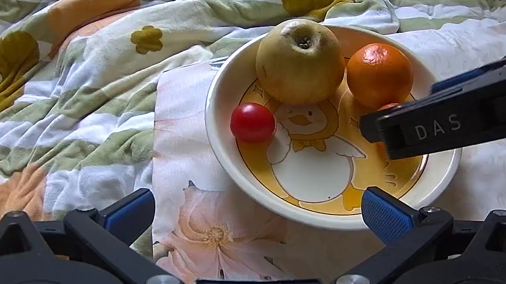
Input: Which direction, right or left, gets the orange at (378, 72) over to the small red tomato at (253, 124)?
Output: left
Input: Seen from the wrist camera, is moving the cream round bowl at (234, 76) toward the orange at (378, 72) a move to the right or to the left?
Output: right
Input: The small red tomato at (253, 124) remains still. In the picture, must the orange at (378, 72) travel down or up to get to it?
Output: down
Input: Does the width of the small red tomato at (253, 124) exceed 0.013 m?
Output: yes
